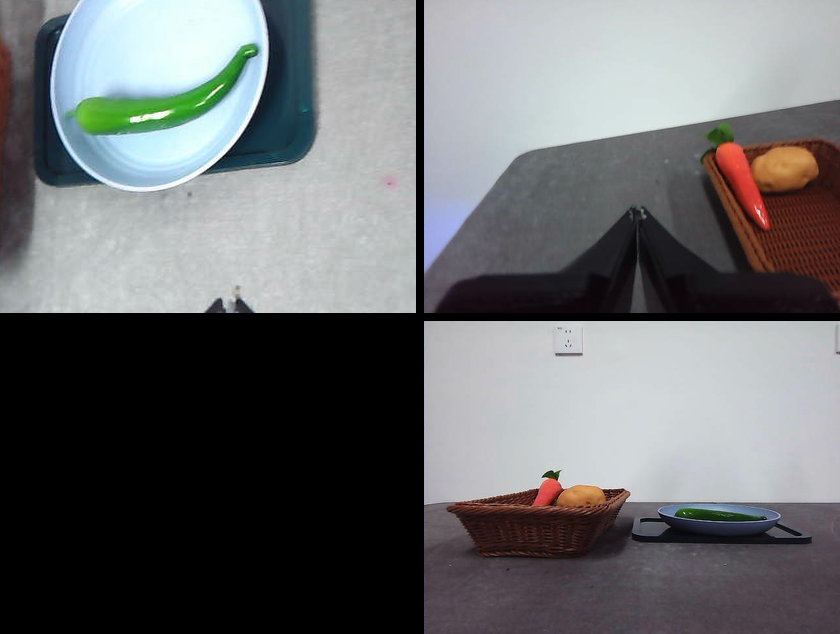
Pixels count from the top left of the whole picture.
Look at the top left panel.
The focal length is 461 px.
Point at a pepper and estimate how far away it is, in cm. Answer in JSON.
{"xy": [161, 109], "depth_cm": 36.6}
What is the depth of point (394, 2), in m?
0.34
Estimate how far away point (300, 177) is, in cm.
35.6
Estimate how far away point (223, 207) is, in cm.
37.8
